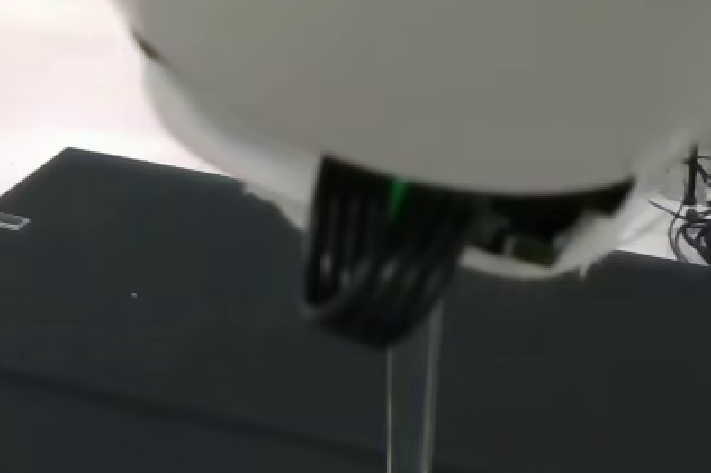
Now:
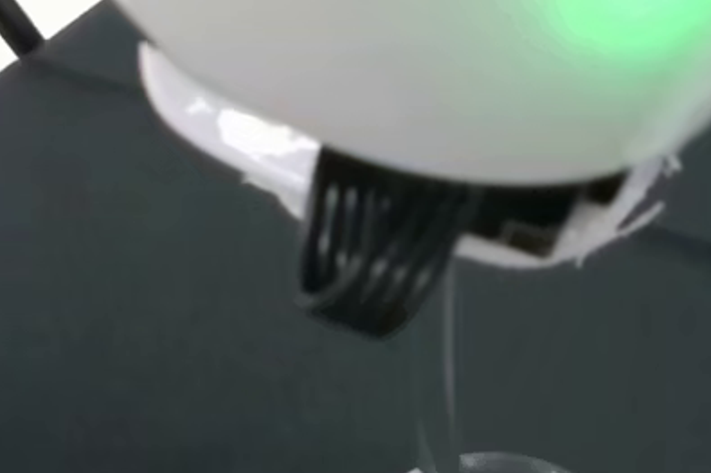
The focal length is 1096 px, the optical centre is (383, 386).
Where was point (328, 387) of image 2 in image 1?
out of view
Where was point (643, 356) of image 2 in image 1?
out of view
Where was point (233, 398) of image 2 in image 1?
out of view
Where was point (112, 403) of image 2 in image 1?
out of view
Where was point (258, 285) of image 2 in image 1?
out of view
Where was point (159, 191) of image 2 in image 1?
out of view
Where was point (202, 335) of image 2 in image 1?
out of view
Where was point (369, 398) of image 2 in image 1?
out of view
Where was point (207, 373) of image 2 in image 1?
out of view
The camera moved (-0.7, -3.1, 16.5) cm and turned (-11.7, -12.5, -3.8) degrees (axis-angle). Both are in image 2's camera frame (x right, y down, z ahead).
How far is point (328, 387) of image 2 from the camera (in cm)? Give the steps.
Same point in image 1: out of view, so can't triangulate
Depth ≈ 41.4 cm
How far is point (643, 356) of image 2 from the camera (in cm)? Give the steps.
Same point in image 1: out of view, so can't triangulate
Depth ≈ 42.0 cm
